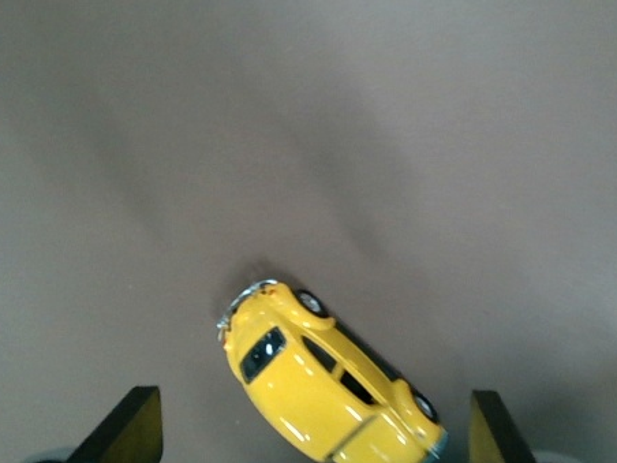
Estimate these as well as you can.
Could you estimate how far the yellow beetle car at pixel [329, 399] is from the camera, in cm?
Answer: around 22.2 cm
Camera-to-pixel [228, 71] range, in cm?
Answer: around 23.8 cm
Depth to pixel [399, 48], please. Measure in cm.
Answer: around 22.0 cm
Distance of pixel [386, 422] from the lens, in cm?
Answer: around 22.3 cm
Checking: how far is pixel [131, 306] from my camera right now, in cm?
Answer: around 27.1 cm
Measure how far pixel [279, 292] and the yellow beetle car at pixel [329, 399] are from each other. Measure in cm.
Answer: around 5.0 cm
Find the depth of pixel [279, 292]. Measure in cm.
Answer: around 23.8 cm
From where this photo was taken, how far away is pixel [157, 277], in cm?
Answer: around 26.5 cm
